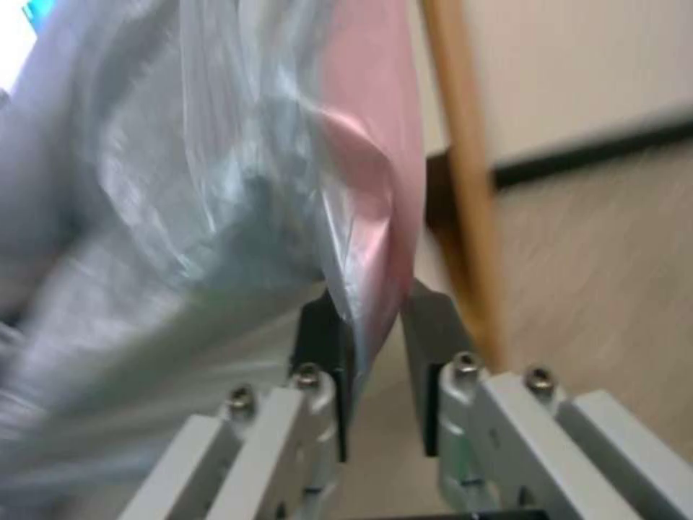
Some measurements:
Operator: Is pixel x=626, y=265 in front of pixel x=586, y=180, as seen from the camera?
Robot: Yes.
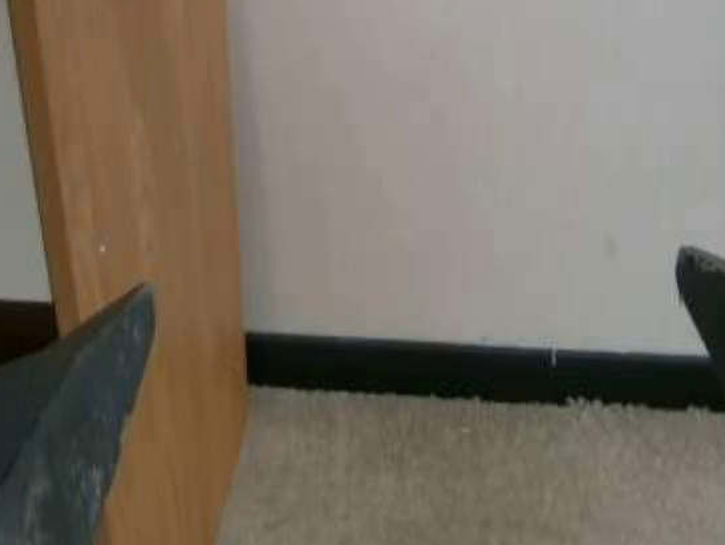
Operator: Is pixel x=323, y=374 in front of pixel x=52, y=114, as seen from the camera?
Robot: No.
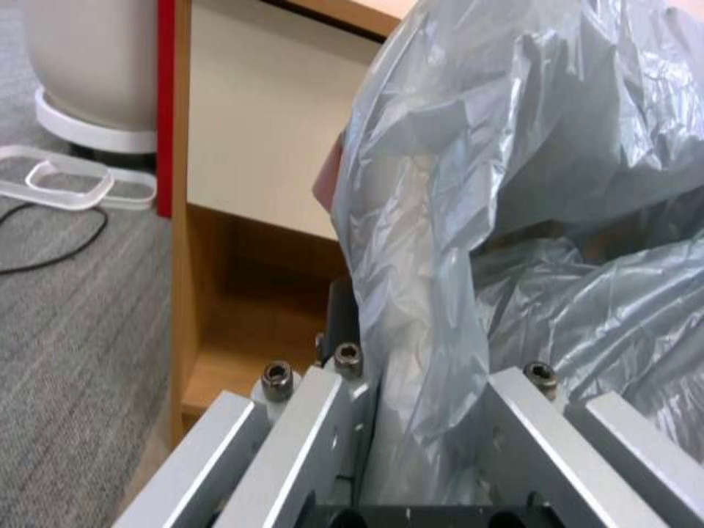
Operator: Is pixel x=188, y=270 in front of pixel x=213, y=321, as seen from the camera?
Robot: Yes.
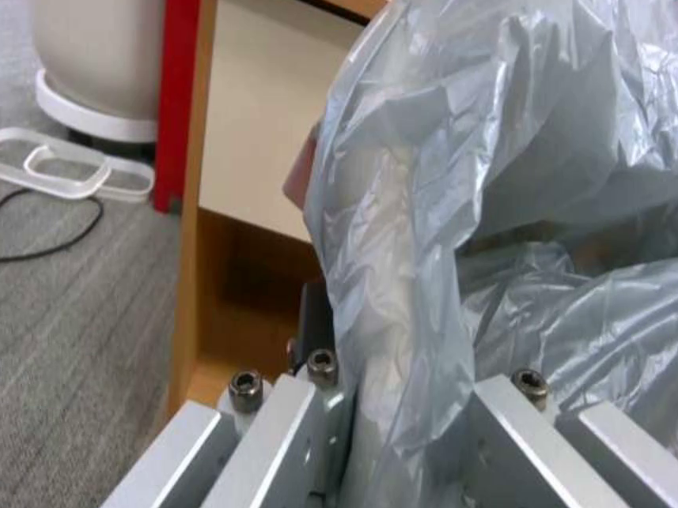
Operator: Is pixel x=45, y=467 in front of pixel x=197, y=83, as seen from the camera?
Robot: No.
